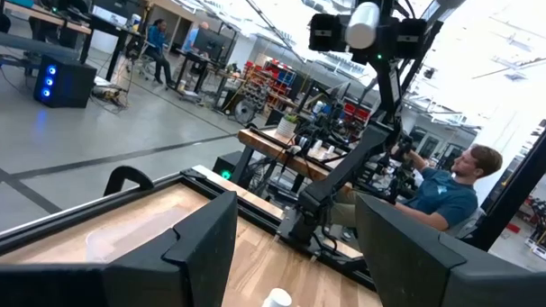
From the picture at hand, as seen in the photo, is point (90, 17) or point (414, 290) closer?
point (414, 290)

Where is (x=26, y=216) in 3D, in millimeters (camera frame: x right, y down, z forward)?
(-1427, 366, 1669)

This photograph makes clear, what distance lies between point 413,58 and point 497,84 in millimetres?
5081

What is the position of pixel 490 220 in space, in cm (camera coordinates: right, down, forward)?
(49.0, 15.0, 64.6)

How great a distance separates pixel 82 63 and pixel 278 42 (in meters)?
3.120

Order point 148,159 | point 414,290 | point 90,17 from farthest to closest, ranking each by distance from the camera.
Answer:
point 90,17
point 148,159
point 414,290

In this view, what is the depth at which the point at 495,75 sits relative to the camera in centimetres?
436.3

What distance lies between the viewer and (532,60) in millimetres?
4053

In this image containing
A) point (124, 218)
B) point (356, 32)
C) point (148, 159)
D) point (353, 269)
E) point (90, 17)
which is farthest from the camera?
point (90, 17)

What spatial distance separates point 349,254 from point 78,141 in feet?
9.398

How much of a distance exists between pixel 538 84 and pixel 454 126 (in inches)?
44.90

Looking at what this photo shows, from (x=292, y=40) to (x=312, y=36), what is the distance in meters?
4.968

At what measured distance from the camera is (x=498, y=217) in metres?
0.639

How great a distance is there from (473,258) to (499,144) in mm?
4682

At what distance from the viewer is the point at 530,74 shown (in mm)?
4141

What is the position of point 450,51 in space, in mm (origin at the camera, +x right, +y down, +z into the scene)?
(2701, -1552, 4428)

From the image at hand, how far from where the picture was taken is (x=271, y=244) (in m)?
0.739

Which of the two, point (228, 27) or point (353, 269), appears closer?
point (353, 269)

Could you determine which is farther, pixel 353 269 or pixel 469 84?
pixel 469 84

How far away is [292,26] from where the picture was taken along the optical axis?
5.162 metres

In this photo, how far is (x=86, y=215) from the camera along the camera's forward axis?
52.9cm

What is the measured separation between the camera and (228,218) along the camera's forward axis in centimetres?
9.0

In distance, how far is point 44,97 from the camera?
3137 millimetres
